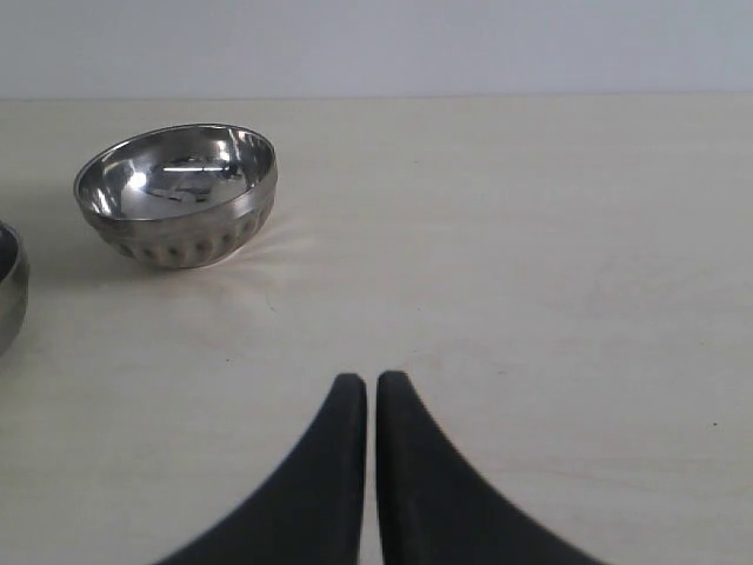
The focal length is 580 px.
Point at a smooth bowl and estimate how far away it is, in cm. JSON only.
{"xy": [177, 194], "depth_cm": 47.2}
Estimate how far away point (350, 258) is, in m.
0.422
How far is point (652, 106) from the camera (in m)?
0.612
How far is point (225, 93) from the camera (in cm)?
68.0
